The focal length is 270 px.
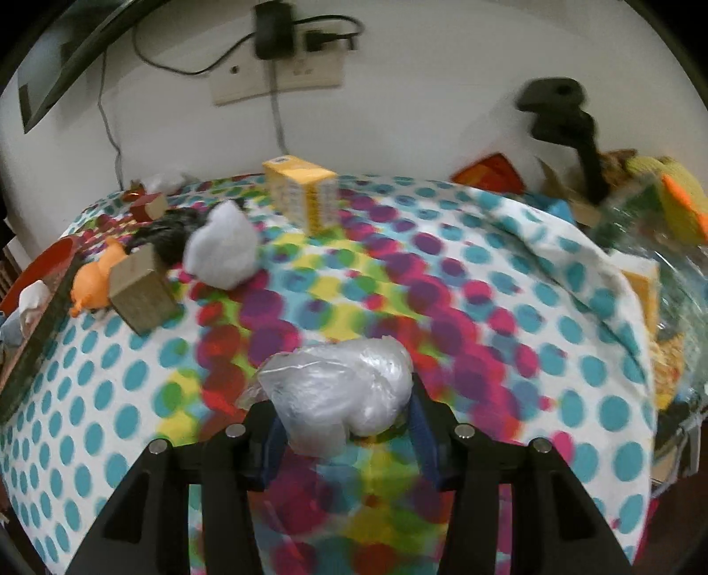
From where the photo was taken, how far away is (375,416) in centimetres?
9.5

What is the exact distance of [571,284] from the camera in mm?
159

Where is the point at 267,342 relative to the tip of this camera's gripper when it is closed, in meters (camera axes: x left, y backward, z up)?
(0.049, -0.026, 0.015)

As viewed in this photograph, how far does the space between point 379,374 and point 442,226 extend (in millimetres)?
174

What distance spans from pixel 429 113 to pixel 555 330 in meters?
0.25

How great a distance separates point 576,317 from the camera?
15.0cm

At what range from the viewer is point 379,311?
0.17m

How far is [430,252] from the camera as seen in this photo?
201 millimetres

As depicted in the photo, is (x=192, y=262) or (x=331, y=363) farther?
(x=192, y=262)

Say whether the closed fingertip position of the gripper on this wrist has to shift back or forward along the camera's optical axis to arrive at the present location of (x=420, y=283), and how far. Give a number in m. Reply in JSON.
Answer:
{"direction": "forward", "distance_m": 0.050}

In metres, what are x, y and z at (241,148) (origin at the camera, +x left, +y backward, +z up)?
(0.146, -0.304, 0.213)

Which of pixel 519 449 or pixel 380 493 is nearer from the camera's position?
pixel 519 449

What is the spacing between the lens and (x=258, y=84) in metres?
0.23

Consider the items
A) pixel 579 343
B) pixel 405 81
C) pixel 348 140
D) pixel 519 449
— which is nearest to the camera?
pixel 519 449

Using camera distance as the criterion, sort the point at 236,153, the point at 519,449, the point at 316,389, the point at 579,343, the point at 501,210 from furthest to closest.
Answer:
the point at 236,153 → the point at 501,210 → the point at 579,343 → the point at 316,389 → the point at 519,449

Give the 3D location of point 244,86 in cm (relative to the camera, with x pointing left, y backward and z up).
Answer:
(12.5, -23.0, 26.5)

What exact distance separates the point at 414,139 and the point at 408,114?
3.2 cm

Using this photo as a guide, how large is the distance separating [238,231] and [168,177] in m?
0.30

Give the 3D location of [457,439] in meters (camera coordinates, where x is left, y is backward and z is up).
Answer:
(-0.033, -0.070, -0.040)

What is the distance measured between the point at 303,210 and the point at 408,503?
0.20m

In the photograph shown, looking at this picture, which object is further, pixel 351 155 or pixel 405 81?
pixel 351 155

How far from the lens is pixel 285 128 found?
27.8 centimetres

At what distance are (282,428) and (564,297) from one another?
21.4 cm

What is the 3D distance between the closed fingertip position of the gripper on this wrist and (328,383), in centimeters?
3.5

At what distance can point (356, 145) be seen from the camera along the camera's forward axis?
11.18 inches

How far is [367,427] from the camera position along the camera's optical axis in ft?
0.32

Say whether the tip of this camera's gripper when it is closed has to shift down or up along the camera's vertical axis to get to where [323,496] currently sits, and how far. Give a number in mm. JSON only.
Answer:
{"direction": "down", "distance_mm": 47}
